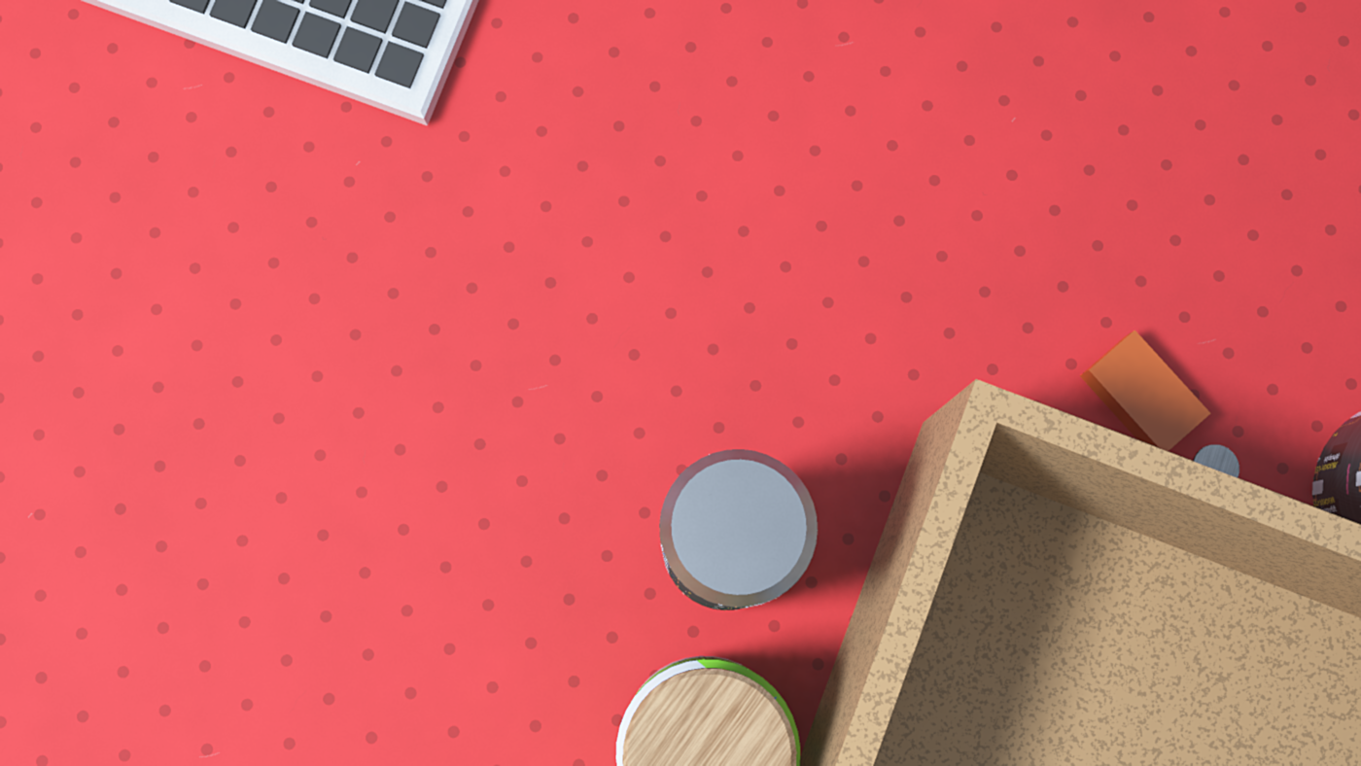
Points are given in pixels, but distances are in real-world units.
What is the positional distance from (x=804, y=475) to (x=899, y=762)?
0.123 metres

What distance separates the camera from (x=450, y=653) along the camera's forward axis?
0.656 m

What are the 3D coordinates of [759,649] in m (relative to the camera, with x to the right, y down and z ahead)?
(0.033, 0.110, 0.657)

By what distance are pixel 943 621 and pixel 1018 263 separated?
15.6 centimetres

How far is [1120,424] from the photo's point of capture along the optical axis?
0.672 m

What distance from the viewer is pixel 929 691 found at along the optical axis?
0.652m

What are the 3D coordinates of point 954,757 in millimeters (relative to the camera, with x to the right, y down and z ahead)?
(111, 152, 648)

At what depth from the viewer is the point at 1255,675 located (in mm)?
653

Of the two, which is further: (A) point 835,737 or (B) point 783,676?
(B) point 783,676

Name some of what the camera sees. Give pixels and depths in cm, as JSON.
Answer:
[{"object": "can", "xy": [737, 530], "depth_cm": 53.1}]

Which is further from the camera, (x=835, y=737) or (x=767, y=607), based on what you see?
(x=767, y=607)

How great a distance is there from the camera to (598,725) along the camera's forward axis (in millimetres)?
652

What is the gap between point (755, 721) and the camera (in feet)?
1.817

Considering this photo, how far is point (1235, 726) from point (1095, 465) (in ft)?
0.544

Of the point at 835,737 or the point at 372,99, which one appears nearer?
the point at 835,737

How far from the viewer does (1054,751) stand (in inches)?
25.52

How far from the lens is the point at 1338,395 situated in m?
0.674

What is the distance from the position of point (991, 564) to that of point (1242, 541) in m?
0.106
